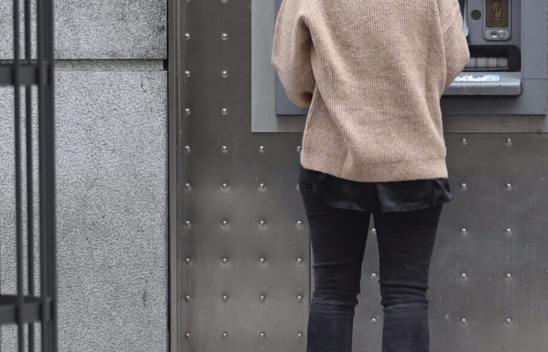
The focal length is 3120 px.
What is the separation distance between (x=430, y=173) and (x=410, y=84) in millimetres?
269

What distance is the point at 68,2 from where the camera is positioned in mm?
10463

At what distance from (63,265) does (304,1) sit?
5.63 ft

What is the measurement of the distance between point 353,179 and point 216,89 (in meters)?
1.48

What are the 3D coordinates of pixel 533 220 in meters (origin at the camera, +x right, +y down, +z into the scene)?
(0.87, 0.15, 10.47)

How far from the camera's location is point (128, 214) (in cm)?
1043

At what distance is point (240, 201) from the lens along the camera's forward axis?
10547 mm

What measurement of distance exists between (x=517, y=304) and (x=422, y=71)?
1495mm

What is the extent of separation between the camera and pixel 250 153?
10.5 meters

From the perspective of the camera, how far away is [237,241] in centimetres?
1055

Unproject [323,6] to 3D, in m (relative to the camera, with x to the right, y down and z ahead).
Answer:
(0.15, -0.50, 9.18)

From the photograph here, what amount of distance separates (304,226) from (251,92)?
48cm

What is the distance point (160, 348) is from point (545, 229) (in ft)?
4.43

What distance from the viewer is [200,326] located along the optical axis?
1060cm

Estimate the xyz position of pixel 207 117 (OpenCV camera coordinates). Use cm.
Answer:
(-22, -20, 1056)

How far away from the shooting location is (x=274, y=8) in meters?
10.4

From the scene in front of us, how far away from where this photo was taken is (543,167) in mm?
10463

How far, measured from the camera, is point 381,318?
10.6 meters
